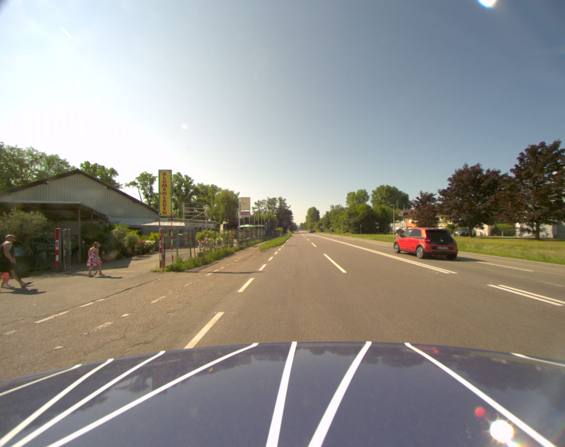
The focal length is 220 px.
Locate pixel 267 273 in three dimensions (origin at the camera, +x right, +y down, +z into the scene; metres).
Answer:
(-0.55, 1.97, 8.60)

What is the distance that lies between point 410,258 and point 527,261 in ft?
18.1

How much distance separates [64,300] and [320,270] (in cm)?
801

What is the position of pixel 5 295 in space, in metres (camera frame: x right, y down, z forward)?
(-8.56, 2.24, 7.25)

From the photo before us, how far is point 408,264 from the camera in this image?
29.9ft

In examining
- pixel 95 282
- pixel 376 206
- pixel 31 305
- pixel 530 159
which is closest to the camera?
pixel 31 305

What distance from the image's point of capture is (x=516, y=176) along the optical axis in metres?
21.1

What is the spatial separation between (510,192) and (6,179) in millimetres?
57546

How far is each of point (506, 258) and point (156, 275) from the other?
17648 mm

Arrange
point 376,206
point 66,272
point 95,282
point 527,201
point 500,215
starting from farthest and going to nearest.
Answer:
point 376,206 > point 500,215 > point 527,201 > point 66,272 > point 95,282

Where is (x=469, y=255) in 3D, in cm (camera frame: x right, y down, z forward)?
(703, 122, 783)

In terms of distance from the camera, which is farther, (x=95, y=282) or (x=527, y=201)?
(x=527, y=201)

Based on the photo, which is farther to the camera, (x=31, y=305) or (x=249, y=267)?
(x=249, y=267)

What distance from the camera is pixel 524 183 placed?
23178 mm

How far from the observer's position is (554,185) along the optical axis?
66.1 ft

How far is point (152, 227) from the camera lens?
23616 millimetres

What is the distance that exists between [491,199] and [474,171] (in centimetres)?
443

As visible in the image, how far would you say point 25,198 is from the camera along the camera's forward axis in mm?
22584

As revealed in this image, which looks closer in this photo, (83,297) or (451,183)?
(83,297)

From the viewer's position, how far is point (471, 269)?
8063 millimetres

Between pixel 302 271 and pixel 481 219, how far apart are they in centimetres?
3156

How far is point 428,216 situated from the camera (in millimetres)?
40841

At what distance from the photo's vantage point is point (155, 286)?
771 cm
